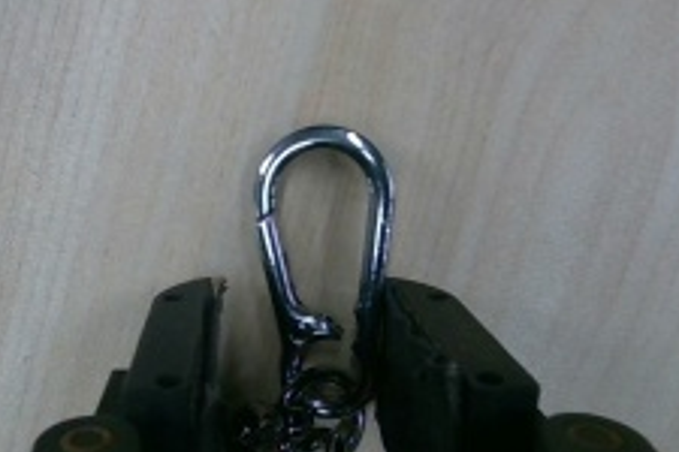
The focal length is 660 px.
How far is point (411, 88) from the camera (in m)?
0.107
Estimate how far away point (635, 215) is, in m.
0.110
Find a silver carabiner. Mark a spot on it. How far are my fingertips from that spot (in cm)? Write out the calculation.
Where the fingertips would meet: pixel (303, 330), depth ≈ 11.4 cm
Silver carabiner: pixel (330, 390), depth ≈ 9.2 cm
Ahead = object depth - fingertip depth = 9.2 - 11.4 = -2.2 cm
Right of the fingertips ≈ 0.2 cm
Down from the fingertips ≈ 0.7 cm
Straight-line distance = sqrt(ahead^2 + right^2 + down^2) = sqrt((-2.2)^2 + 0.2^2 + 0.7^2) = 2.3 cm
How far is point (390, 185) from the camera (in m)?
0.105
